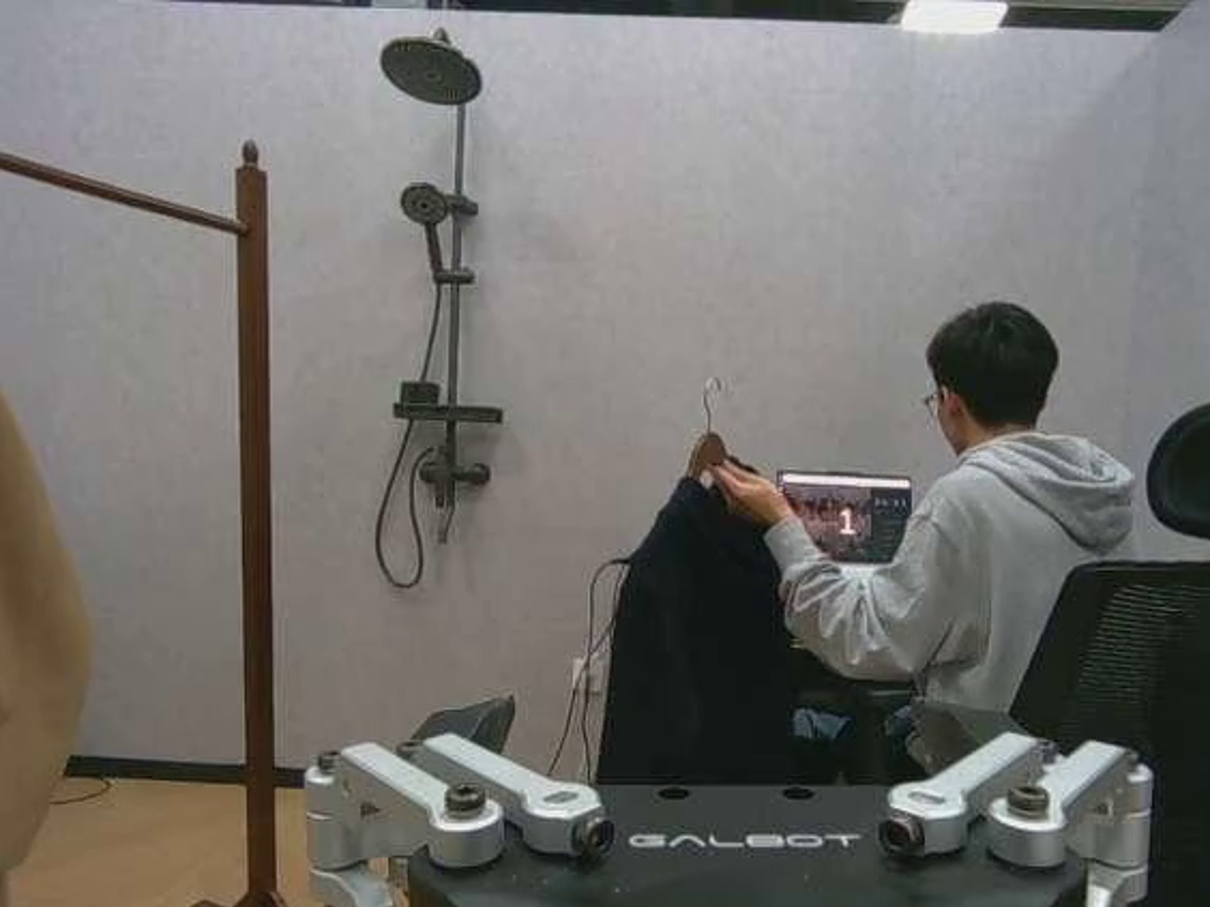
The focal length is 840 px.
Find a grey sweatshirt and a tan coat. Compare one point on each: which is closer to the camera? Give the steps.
Grey sweatshirt: at (949, 620), depth ≈ 122.0 cm
Tan coat: at (43, 622), depth ≈ 94.6 cm
Comparison: 94.6 < 122.0
Answer: tan coat
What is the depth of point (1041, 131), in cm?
219.1
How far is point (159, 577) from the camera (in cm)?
239.2
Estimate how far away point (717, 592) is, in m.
1.327
